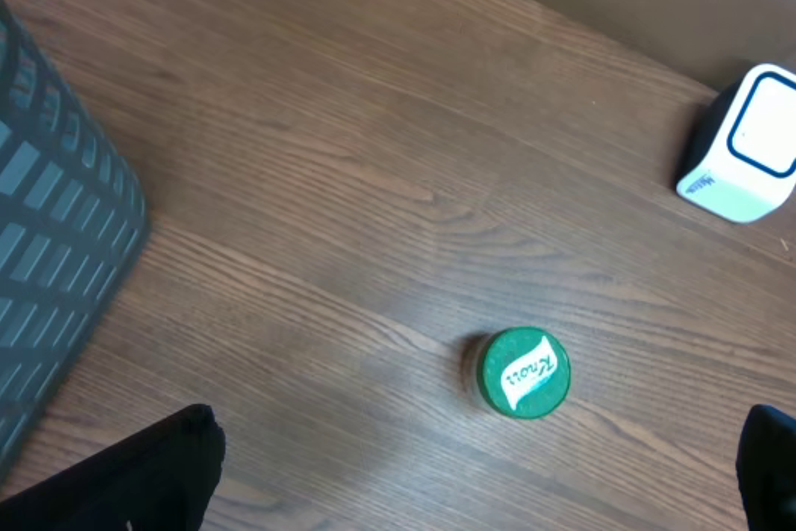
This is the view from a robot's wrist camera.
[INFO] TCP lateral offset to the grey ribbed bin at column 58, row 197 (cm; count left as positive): 21.2
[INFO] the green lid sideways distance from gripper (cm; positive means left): -4.6
